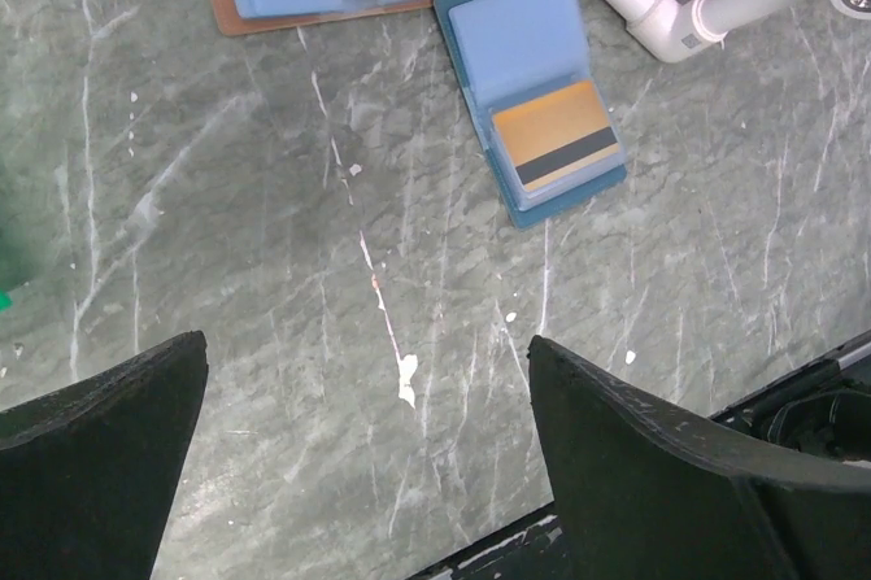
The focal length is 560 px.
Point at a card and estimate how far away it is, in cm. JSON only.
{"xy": [556, 131], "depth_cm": 37.2}
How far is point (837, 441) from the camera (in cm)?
45.9
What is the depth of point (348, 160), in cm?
34.0
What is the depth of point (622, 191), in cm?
41.0
